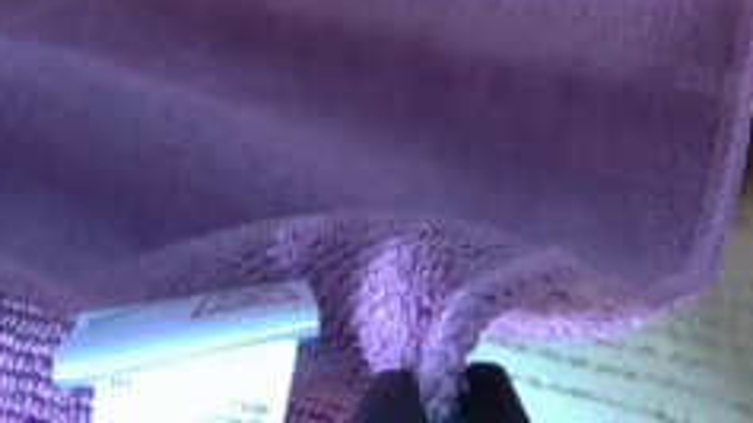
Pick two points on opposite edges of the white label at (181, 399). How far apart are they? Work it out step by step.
Actual span: about 2.1 cm
Edge pixels: (96, 384), (284, 418)
Span in the image = sqrt((284 - 96)^2 + (418 - 384)^2) = 191 px
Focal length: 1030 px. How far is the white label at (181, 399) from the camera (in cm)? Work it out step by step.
Distance from the camera = focal length * actual span / span in the image = 1030 * 2.1 / 191 = 11.3 cm
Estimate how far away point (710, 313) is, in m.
0.178
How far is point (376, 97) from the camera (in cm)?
19.4
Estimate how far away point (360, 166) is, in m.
0.186
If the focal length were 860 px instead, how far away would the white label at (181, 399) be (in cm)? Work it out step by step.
Distance from the camera = focal length * actual span / span in the image = 860 * 2.1 / 191 = 9.5 cm
